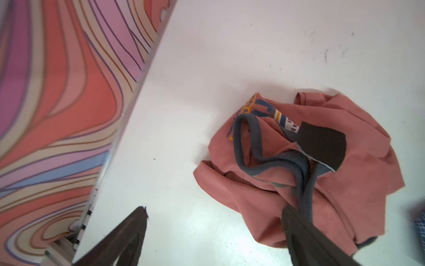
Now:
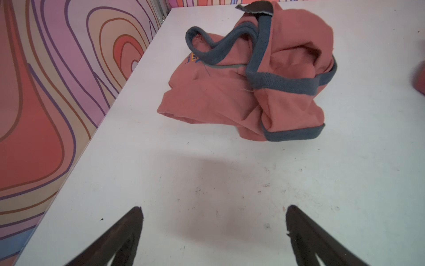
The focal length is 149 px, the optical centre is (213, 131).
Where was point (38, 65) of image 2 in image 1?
[91, 31]
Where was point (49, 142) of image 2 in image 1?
[107, 96]
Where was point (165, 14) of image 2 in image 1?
out of view
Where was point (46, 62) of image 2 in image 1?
[95, 27]
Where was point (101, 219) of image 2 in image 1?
[153, 158]
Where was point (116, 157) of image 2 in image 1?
[158, 117]
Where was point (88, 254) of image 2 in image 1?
on the gripper
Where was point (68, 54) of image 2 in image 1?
[109, 15]
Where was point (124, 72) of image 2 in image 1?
[153, 23]
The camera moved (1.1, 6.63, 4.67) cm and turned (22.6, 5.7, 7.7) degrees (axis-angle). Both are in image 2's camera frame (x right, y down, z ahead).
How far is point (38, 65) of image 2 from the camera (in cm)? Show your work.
Match in image 1: (91, 31)
Lens distortion: small, but non-square pixels can throw off triangulation
Depth by eye ≈ 21.7 cm
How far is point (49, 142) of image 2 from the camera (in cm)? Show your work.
Match in image 1: (107, 96)
Lens distortion: small
With the camera's turn undone = (107, 96) rotated by (-22.6, -5.7, -7.7) degrees = (82, 172)
Parallax in x = 82 - 49 = 33 px
Pixels from centre = 82 - 213 = -131 px
Depth = (focal length · move right - pixels from centre · move ahead) / parallax = (149 · 1.1 - (-131) · 4.67) / 33 = (163.9 - (-611.77)) / 33 = 775.67 / 33 = 23.5 cm
